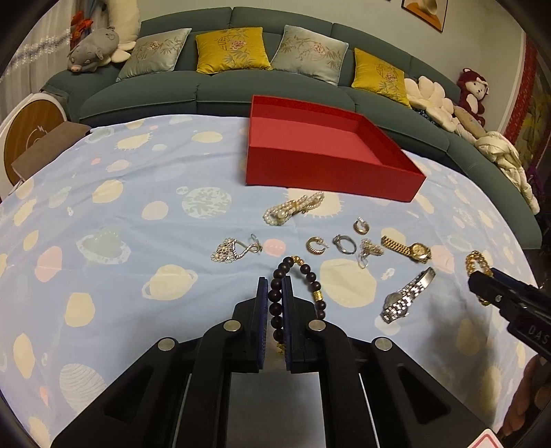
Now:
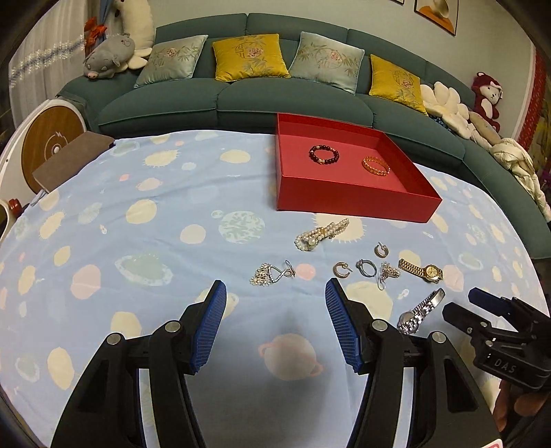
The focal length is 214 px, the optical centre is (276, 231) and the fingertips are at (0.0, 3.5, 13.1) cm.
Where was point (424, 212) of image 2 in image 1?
[408, 191]
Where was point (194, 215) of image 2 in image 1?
[159, 193]
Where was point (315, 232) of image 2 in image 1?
[286, 205]
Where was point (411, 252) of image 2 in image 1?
[394, 229]
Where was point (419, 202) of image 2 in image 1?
[402, 179]
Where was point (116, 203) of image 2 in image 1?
[85, 185]
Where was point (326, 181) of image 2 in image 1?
[298, 152]
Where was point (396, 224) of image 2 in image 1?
[377, 201]
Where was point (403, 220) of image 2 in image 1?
[385, 198]
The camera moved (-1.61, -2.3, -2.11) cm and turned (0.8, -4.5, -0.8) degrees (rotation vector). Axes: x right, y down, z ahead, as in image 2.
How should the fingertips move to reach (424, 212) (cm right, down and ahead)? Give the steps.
Match in image 1: (408, 191)
Lens distortion: too large to triangulate
Depth ~ 25.7 cm
Right of the camera ~ 21.6 cm
Down from the camera ~ -2.8 cm
Offset = (right, down, depth) - fingertips = (21.6, -2.8, 25.7) - (0.0, 3.5, 13.1) = (21.6, -6.3, 12.6) cm
Would closing now pinch that exact spot? no
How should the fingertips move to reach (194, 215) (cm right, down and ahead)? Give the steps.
Match in image 1: (159, 193)
Lens distortion: too large to triangulate
Depth ~ 23.9 cm
Right of the camera ~ -9.7 cm
Down from the camera ~ -1.9 cm
Offset = (right, down, depth) - fingertips = (-9.7, -1.9, 23.9) - (0.0, 3.5, 13.1) = (-9.7, -5.4, 10.8) cm
Would closing now pinch that exact spot? no
